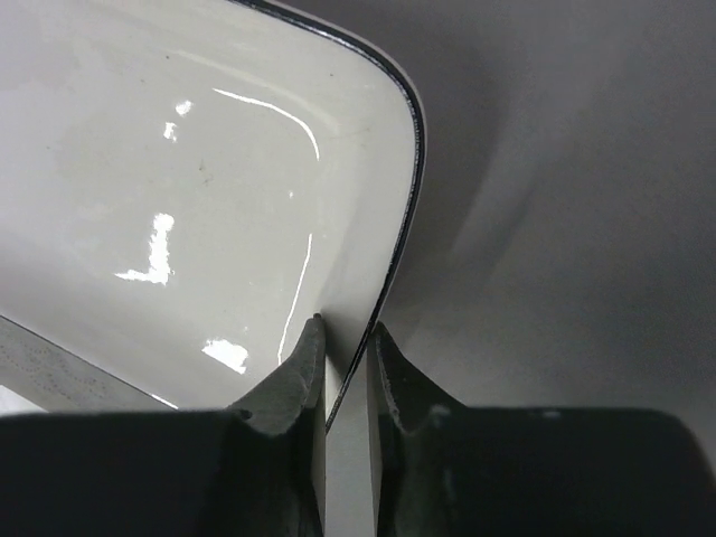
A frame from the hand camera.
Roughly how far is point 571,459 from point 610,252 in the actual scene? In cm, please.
Approximately 10.9 cm.
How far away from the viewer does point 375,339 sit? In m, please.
Roughly 0.128 m from the viewpoint.
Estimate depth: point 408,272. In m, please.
0.148 m.
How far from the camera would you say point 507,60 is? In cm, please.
The camera is 11.0 cm from point 507,60.
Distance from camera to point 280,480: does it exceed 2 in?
Yes.
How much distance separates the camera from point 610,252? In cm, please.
Roughly 12.3 cm.
